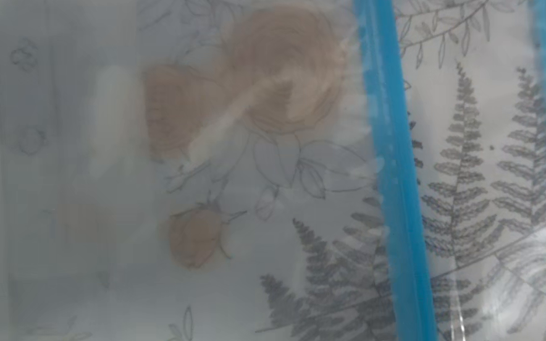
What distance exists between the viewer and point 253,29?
0.14 meters

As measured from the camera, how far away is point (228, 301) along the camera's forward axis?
0.14 m

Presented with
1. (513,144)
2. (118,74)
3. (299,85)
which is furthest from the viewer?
(118,74)

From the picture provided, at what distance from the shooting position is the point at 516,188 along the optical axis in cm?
10.9

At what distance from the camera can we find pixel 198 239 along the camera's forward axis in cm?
14.3

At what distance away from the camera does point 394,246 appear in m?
0.12

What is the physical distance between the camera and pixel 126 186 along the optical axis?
0.498 ft

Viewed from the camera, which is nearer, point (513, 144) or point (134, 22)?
point (513, 144)

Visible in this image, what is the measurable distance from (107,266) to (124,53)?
65 mm

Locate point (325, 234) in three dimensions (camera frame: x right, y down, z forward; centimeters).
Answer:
(1.7, 1.8, 12.9)

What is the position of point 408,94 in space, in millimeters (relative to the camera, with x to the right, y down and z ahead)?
(41, -22, 120)

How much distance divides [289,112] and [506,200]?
0.07m

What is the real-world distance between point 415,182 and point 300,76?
0.155ft

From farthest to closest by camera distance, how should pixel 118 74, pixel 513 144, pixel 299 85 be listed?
pixel 118 74
pixel 299 85
pixel 513 144

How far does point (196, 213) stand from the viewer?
0.14m

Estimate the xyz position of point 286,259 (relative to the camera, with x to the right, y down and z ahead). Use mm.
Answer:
(5, 26, 133)

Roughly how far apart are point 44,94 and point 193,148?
0.06 metres

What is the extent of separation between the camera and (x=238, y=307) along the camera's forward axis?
0.454 ft

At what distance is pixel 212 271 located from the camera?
142 millimetres

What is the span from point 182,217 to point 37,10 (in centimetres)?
8.3

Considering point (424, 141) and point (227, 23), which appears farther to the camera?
point (227, 23)

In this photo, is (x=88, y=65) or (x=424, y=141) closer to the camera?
(x=424, y=141)
